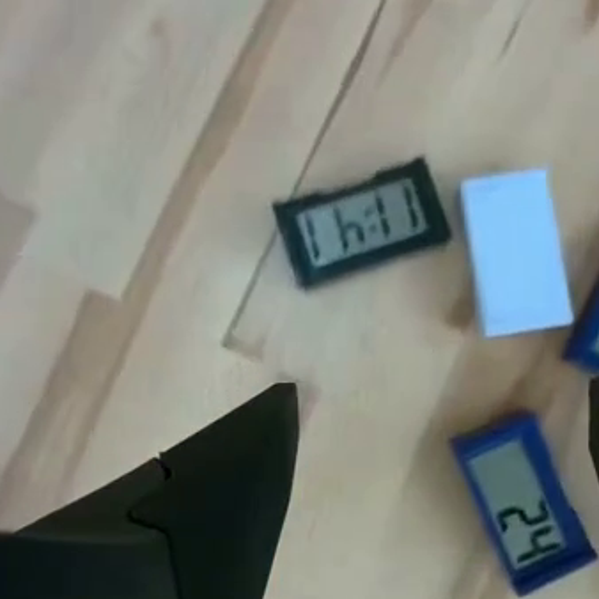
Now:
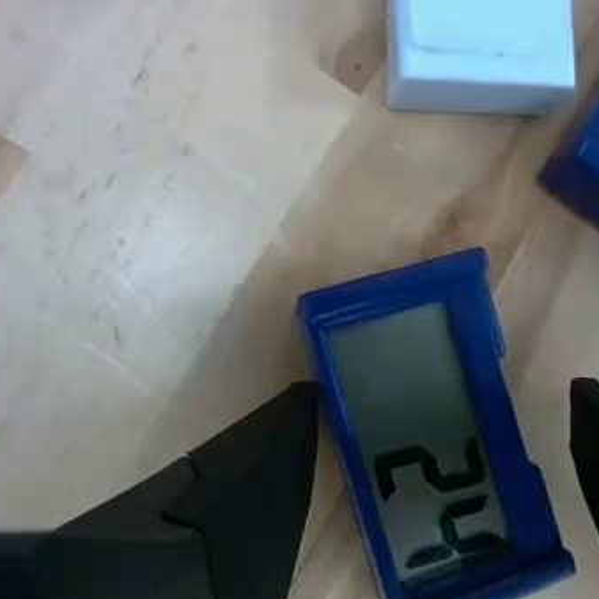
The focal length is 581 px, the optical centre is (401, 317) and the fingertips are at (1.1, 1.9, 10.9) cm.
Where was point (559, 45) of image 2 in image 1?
[561, 305]
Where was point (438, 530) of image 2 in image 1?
[530, 544]
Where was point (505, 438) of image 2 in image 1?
[558, 499]
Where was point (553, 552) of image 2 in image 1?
[587, 550]
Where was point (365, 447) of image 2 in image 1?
[492, 508]
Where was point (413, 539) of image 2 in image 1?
[519, 549]
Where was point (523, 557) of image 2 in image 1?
[572, 553]
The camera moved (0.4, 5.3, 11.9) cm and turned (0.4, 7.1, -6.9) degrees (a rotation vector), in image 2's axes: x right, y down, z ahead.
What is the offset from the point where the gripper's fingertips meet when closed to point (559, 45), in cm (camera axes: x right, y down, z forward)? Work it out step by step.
Match in image 1: (561, 305)
Lens distortion: small
With the camera's turn undone = (561, 305) rotated by (-0.4, -7.1, 6.9) degrees = (486, 324)
Disparity in y = 324 - 45 = 279 px
Pixels from centre = 324 - 317 = 7 px
Depth = (focal length * move down - pixels from centre * move ahead) / disparity = (581 * 5.3 - 7 * 11.9) / 279 = (3079.3 - 83.3) / 279 = 2996 / 279 = 10.7 cm
Right of the camera = (x - centre x) * depth / focal length = (559 - 401) * 10.7 / 581 = 2.9 cm
Down from the camera = (y - centre y) * depth / focal length = (45 - 317) * 10.7 / 581 = -5.0 cm
Offset = (right, down, depth) - fingertips = (2.9, -5.0, 10.7) - (1.1, 1.9, 10.9) = (1.8, -6.9, -0.2) cm
If I closed now, would that point be between the fingertips? no
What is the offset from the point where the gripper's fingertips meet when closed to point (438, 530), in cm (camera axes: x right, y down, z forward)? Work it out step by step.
Match in image 1: (530, 544)
Lens distortion: small
With the camera's turn undone = (530, 544) rotated by (-0.4, -7.1, 6.9) degrees = (429, 554)
Disparity in y = 554 - 530 = 24 px
Pixels from centre = 554 - 317 = 237 px
Depth = (focal length * move down - pixels from centre * move ahead) / disparity = (581 * 5.3 - 237 * 11.9) / 24 = (3079.3 - 2820.3) / 24 = 259 / 24 = 10.8 cm
Right of the camera = (x - centre x) * depth / focal length = (438 - 401) * 10.8 / 581 = 0.7 cm
Down from the camera = (y - centre y) * depth / focal length = (530 - 317) * 10.8 / 581 = 4.0 cm
Offset = (right, down, depth) - fingertips = (0.7, 4.0, 10.8) - (1.1, 1.9, 10.9) = (-0.4, 2.1, -0.1) cm
If I closed now, would that point be between the fingertips? no
